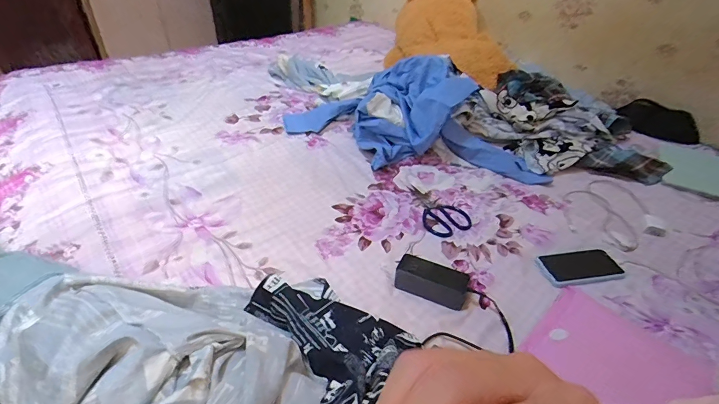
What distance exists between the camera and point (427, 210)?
2.988ft

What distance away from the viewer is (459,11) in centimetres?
134.4

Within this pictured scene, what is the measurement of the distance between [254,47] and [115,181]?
42.27 inches

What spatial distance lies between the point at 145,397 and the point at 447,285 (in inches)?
19.05

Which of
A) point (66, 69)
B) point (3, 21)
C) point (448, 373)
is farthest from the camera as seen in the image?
point (3, 21)

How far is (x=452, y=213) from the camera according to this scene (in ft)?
2.975

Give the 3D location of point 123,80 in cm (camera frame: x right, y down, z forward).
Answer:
(-82.2, -42.5, 133.1)

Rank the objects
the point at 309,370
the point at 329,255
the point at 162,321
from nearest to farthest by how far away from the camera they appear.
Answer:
the point at 162,321 → the point at 309,370 → the point at 329,255

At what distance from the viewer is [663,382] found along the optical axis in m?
0.549

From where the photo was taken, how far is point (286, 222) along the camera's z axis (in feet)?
2.782

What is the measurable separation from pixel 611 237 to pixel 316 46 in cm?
142.1

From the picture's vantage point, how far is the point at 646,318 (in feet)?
2.242

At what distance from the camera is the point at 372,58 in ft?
5.572

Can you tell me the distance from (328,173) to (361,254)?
305 mm

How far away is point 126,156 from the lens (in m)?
1.001

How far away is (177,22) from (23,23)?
0.697 m

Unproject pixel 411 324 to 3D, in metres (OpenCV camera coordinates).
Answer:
(0.089, 0.209, 0.648)

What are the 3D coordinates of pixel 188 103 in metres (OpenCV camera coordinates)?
(-0.564, -0.326, 1.257)

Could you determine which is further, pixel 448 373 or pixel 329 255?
pixel 329 255

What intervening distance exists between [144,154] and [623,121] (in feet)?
4.620

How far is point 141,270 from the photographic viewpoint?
699mm

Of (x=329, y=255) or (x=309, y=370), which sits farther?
(x=329, y=255)

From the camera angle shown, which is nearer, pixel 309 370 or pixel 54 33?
pixel 309 370
